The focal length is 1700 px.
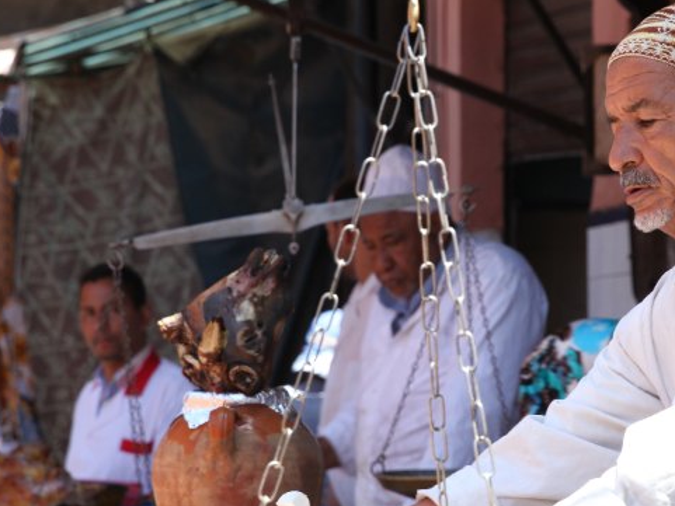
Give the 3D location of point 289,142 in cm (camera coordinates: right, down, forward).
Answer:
(-25, -59, 909)

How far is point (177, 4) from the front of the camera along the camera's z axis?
28.3 ft

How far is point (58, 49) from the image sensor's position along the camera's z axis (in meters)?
8.85

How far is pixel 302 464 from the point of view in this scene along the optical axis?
318cm

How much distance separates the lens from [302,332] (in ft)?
28.0

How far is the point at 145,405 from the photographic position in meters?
6.78

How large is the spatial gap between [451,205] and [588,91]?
67 cm

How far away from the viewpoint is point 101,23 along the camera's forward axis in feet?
28.7

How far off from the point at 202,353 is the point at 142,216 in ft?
18.5

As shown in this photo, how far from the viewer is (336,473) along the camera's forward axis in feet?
21.4

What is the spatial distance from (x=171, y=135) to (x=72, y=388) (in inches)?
59.5

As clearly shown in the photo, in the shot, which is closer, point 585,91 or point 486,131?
point 585,91

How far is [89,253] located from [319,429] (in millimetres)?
2593

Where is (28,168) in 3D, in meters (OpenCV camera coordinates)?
(-1.62, -0.44, 9.11)

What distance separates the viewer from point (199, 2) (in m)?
8.65

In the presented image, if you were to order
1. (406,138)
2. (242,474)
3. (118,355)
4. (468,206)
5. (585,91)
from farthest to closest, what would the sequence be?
(406,138) → (118,355) → (585,91) → (468,206) → (242,474)

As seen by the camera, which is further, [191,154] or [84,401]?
[191,154]

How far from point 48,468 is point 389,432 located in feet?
3.82

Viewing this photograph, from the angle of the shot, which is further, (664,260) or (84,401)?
(84,401)

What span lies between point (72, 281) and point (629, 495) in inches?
276

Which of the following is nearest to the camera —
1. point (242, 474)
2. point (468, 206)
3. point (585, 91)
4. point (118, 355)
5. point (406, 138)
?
point (242, 474)

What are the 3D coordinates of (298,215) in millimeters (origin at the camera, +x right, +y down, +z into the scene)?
(-100, -97, 4394)

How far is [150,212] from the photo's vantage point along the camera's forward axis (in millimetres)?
8818
